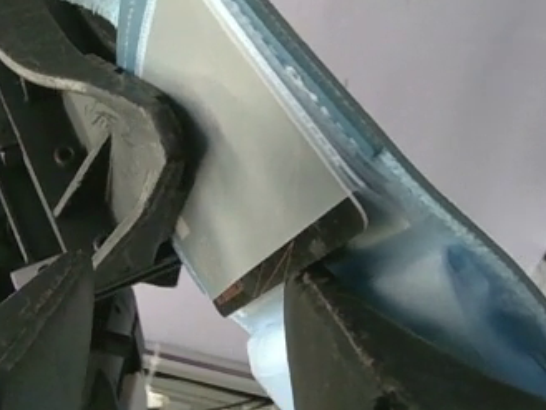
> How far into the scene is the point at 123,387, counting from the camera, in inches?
13 in.
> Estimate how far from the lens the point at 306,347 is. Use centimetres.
12 cm.
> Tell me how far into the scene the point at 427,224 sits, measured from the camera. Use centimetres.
11 cm.
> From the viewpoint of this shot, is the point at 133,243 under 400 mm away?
Yes.
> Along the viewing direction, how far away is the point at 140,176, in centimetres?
16 cm.
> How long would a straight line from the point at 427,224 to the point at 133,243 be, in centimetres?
8 cm.
